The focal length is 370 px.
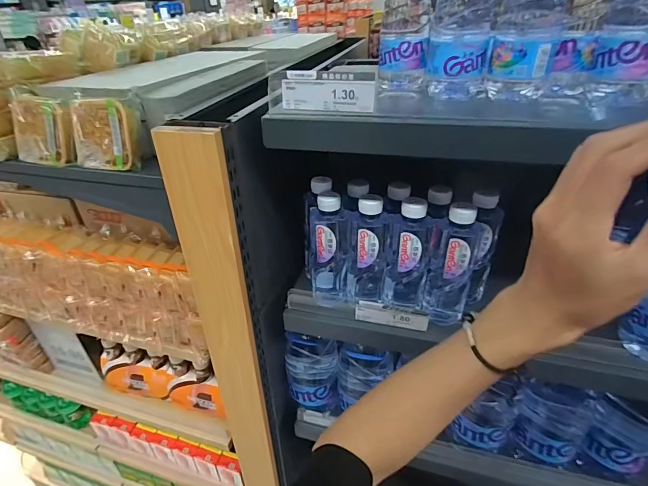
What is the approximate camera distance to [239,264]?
492mm

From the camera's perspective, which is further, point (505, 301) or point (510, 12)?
point (510, 12)

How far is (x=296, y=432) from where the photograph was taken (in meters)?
0.747

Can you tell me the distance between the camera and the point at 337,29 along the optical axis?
2207mm

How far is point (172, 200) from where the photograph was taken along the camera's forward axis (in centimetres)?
45.1

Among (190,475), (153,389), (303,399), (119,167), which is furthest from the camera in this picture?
(190,475)

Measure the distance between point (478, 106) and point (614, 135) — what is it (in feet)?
0.899

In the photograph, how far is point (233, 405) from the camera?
67.1cm

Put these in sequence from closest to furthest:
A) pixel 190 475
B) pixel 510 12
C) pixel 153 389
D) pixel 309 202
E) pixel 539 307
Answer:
1. pixel 539 307
2. pixel 510 12
3. pixel 309 202
4. pixel 153 389
5. pixel 190 475

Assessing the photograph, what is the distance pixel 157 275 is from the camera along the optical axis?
55.5 centimetres

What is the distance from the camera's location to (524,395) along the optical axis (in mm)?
639

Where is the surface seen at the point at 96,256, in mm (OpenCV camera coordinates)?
(-378, 22, 592)

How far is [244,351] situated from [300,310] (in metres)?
0.109

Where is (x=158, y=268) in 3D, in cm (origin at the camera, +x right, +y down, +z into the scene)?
(-25.9, 4.0, 56.4)

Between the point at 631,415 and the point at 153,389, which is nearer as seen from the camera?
the point at 631,415

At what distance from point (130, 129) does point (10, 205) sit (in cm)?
45.9

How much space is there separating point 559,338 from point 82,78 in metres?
0.714

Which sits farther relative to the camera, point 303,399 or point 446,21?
point 303,399

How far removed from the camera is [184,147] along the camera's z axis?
406mm

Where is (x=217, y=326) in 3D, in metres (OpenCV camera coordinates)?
(-0.165, 0.128, 0.562)

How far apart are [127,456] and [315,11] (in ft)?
7.669

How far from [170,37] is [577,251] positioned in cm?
84.0

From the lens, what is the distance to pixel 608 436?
65.1 centimetres
